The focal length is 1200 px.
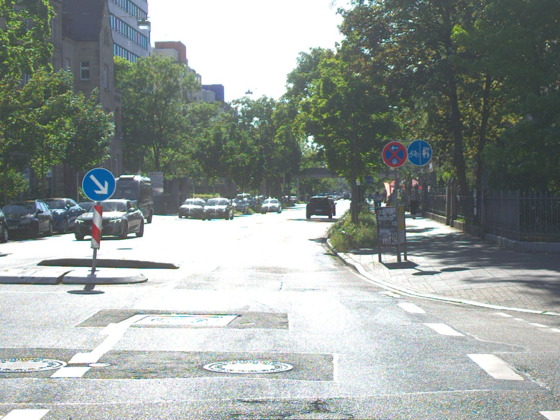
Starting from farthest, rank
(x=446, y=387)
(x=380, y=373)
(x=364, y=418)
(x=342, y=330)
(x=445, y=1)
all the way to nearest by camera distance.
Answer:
(x=445, y=1), (x=342, y=330), (x=380, y=373), (x=446, y=387), (x=364, y=418)

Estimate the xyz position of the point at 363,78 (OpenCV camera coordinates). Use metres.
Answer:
(2.77, -4.36, 39.91)

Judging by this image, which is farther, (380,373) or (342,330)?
(342,330)

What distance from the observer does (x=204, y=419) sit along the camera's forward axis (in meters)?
8.30

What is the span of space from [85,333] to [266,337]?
1952 millimetres

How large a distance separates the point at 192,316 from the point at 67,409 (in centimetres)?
661

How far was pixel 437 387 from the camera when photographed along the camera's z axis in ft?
30.9

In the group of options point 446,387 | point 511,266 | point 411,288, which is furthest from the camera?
point 511,266

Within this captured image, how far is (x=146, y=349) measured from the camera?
1182 centimetres

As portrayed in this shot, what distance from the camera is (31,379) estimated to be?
9893 millimetres

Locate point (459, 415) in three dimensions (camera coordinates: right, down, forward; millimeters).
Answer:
(1230, 1406, 8226)

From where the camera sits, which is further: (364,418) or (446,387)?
(446,387)

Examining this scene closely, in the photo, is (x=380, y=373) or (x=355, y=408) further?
(x=380, y=373)

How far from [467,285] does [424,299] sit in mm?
2305

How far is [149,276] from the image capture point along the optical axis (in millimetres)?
20916

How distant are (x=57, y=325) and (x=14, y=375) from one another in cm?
362

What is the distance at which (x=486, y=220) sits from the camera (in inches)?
1547

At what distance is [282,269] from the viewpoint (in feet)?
83.7

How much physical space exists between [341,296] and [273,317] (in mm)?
3701

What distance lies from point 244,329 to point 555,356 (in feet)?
12.4

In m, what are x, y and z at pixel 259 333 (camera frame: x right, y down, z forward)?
(-0.23, 1.34, 13.09)

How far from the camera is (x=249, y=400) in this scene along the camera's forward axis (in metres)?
8.94

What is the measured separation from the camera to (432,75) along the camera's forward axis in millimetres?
43007
